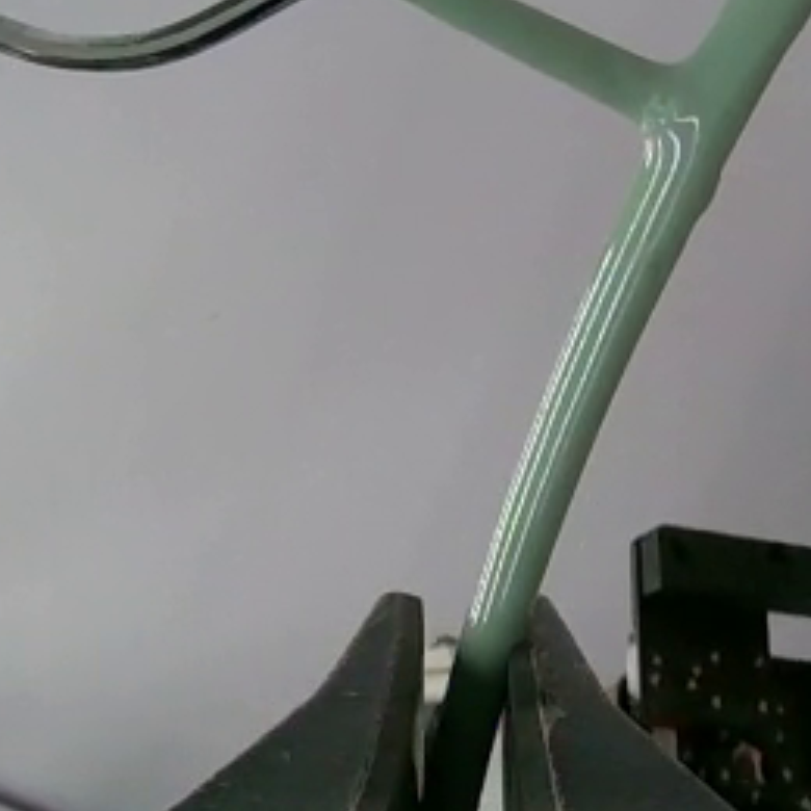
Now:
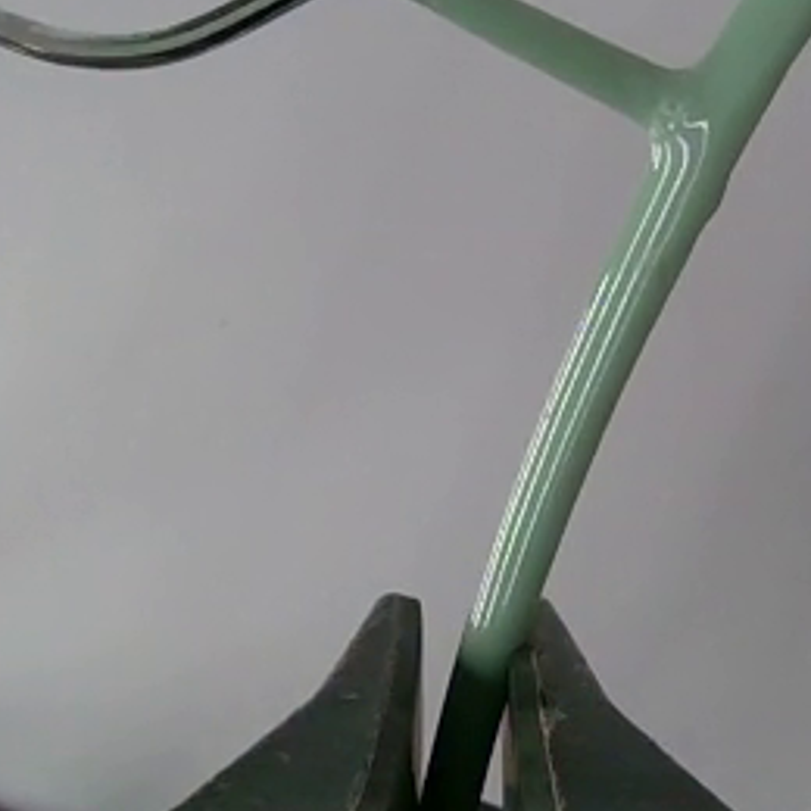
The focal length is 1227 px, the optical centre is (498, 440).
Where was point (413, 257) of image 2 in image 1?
[404, 247]
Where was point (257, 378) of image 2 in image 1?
[249, 369]
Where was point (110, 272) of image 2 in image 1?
[103, 263]
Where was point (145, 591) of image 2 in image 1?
[140, 580]
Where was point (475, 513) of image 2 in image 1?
[468, 504]
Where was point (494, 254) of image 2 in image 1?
[486, 244]
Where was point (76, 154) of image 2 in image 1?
[68, 145]
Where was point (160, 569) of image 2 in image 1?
[155, 558]
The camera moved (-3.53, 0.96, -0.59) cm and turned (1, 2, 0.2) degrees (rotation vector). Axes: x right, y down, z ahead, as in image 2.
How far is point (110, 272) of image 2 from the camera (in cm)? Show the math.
Same point in image 1: (103, 263)
Lens distortion: small
With the camera's turn undone = (103, 263) rotated by (-1, -2, -0.2) degrees = (56, 284)
Disparity in x = 56 - 110 = -54 px
Pixels from centre = 56 - 498 = -442 px
Depth = (focal length * move right - pixels from centre * move ahead) / disparity = (1227 * (-3.53) - (-442) * (-0.59)) / (-54) = (-4331.31 - 260.78) / (-54) = -4592.09 / (-54) = 85.0 cm
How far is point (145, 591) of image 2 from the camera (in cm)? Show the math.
Same point in image 1: (140, 580)
Lens distortion: small
With the camera's turn undone = (140, 580) rotated by (-1, -2, -0.2) degrees = (93, 605)
Disparity in x = 93 - 145 = -52 px
Pixels from centre = 93 - 498 = -405 px
Depth = (focal length * move right - pixels from centre * move ahead) / disparity = (1227 * (-3.53) - (-405) * (-0.59)) / (-52) = (-4331.31 - 238.95) / (-52) = -4570.26 / (-52) = 87.9 cm
